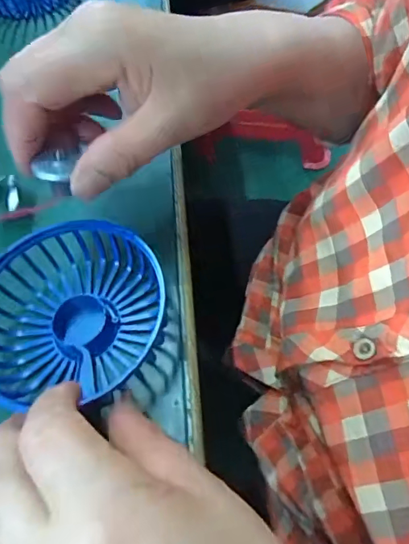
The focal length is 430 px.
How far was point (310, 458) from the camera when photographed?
294 mm

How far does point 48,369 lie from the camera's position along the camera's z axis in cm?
21.9

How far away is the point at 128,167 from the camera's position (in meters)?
0.190

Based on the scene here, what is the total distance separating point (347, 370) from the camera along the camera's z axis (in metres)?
0.250

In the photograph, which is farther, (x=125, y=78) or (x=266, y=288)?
(x=266, y=288)

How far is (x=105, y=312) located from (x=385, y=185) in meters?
0.170

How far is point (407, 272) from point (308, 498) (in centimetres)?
15.6

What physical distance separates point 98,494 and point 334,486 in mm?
188

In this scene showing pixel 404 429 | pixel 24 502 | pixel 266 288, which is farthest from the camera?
pixel 266 288

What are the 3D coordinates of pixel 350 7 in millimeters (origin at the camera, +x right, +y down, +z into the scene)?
(109, -198, 296)

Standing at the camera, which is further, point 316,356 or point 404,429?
point 316,356

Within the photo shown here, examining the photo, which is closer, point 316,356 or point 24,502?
point 24,502

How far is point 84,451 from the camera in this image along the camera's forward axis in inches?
5.72

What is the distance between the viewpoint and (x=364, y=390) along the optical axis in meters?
0.245

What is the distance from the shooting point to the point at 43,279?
239 mm

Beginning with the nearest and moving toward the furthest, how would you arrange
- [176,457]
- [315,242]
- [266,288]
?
[176,457] < [315,242] < [266,288]

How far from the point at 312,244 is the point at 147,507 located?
19.8 centimetres

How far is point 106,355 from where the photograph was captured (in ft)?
0.721

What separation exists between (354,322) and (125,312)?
13.3cm

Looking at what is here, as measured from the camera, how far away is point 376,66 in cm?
29.1

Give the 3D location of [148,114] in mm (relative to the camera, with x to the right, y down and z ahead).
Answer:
(-24, -68, 182)

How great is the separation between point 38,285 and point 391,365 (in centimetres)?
19.7

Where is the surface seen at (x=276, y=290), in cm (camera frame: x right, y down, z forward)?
(5.8, 1.4, 34.4)
